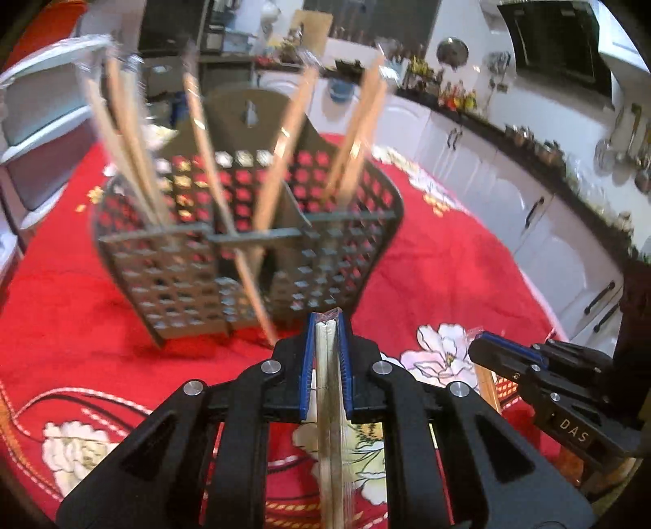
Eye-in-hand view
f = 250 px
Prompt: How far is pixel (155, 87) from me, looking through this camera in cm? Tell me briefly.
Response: Pixel (155, 87) sits about 82.6 cm away.

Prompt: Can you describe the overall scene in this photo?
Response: A black gripper with blue edges holds pale, slender sticks above a table with a red floral cloth. A grey perforated basket with more sticks in it stands on the table, and a second gripper reaches in from the right. Behind them is a kitchen with white cabinets, a dark countertop and hanging utensils.

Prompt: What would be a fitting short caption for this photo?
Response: Robot gripper at a kitchen table

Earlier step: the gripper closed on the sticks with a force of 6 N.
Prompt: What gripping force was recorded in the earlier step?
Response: 6 N

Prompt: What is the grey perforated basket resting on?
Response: It is resting on the red floral tablecloth.

